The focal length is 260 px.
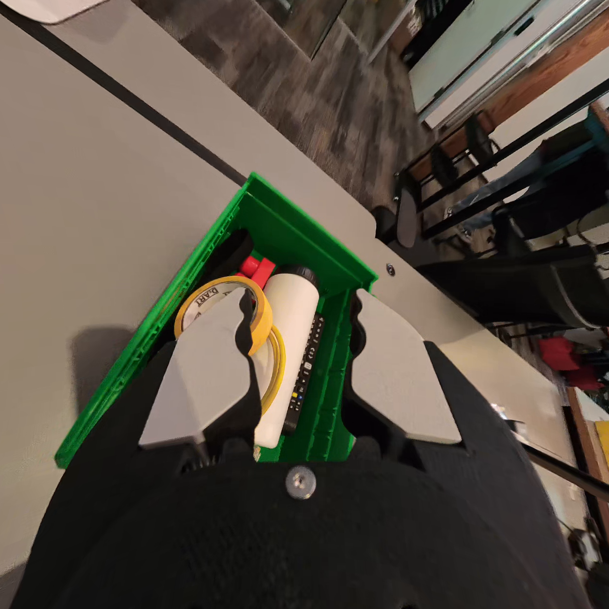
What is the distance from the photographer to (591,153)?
154.4 centimetres

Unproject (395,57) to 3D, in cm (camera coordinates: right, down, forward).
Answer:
(127.8, -346.4, 358.0)

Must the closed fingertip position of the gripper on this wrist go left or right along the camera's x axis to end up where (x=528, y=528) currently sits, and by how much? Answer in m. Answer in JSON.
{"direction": "right", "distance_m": 0.043}

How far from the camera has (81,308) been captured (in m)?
0.241

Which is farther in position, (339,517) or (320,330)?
(320,330)

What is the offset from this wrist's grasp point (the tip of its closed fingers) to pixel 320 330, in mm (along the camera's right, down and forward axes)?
(24, 44, 221)

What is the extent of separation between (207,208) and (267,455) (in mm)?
323

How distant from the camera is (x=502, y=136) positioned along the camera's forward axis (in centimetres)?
370.7

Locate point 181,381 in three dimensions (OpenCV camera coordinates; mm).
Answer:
(-37, 23, 76)

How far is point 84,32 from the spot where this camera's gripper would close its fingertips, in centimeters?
46.3

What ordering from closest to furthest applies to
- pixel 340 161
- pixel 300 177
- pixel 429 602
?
pixel 429 602
pixel 300 177
pixel 340 161

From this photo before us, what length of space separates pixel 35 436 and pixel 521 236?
3.053 metres

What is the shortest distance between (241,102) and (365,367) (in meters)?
0.541

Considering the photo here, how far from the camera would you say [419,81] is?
3.477 m

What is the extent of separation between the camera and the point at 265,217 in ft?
1.050

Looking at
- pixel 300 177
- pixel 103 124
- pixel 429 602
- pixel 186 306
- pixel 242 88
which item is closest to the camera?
pixel 429 602

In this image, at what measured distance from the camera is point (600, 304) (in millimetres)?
669

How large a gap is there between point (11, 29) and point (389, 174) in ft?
8.297

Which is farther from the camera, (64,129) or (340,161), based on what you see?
(340,161)

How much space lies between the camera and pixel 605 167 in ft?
5.325

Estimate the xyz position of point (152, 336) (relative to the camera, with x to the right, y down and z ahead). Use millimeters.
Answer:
(-126, 26, 212)

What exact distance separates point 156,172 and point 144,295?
16.4 centimetres

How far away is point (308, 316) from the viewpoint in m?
0.304

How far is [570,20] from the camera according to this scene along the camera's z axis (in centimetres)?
269.7

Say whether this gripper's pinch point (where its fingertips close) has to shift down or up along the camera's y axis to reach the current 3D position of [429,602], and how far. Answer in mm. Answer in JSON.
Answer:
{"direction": "down", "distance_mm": 50}

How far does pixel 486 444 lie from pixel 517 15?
14.225ft

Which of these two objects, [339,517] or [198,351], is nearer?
[339,517]
